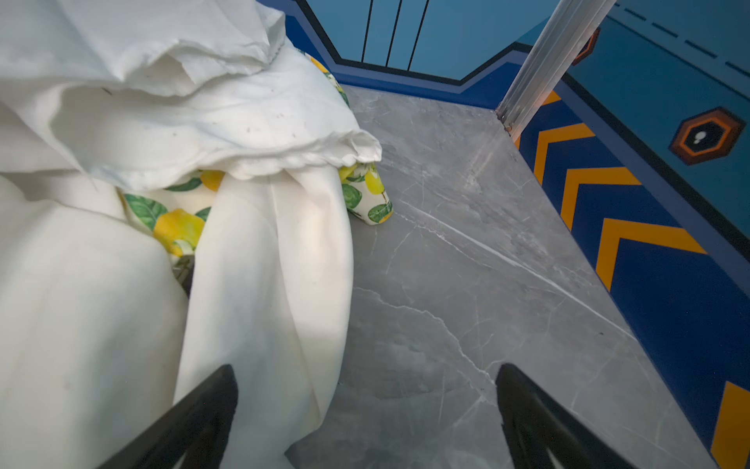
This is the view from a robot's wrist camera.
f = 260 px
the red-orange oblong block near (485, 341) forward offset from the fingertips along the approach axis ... Not found.
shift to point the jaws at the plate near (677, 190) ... Plate not visible.
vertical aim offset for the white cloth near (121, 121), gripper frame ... Up by 7.6 centimeters.
